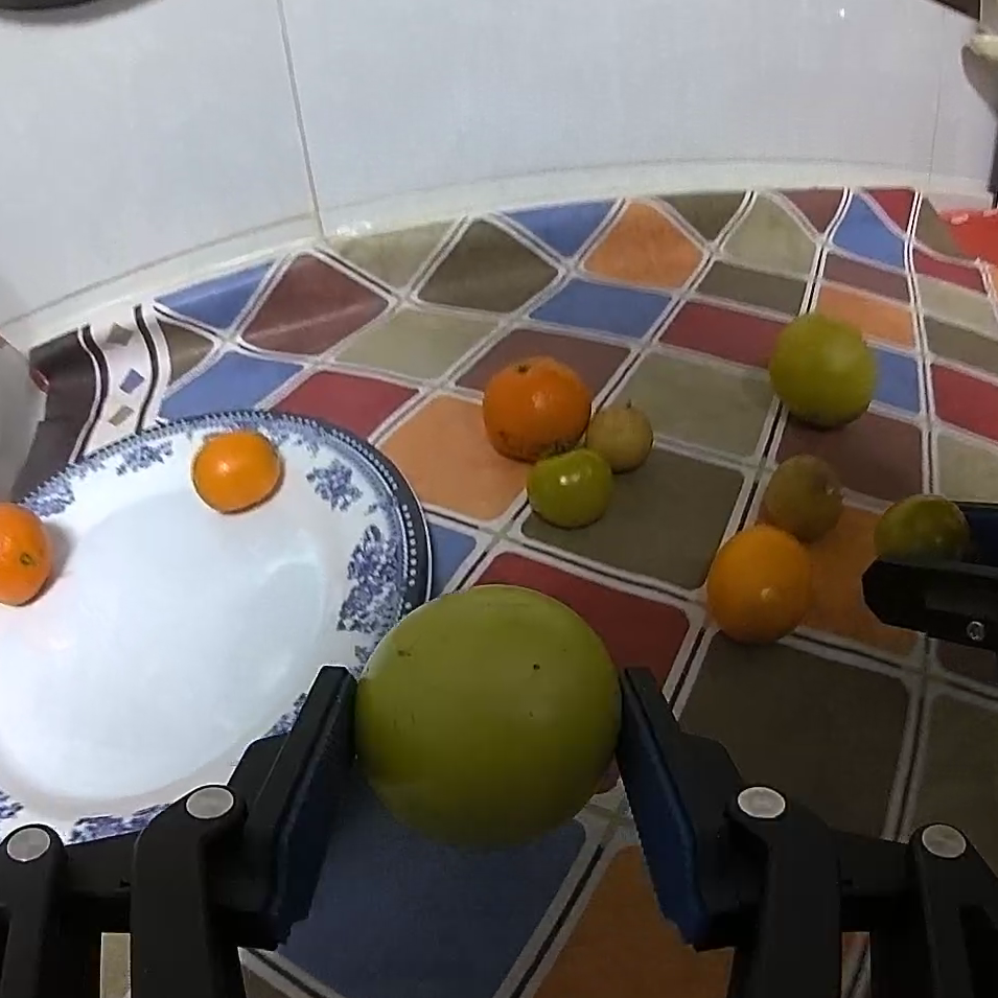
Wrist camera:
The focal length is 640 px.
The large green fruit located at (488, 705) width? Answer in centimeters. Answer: 4.4cm
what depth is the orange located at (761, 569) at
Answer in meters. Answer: 0.172m
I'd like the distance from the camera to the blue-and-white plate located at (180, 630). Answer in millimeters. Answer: 204mm
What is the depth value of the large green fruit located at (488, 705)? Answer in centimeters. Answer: 9.1cm
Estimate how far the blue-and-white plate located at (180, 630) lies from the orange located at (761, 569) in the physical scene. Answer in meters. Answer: 0.190m
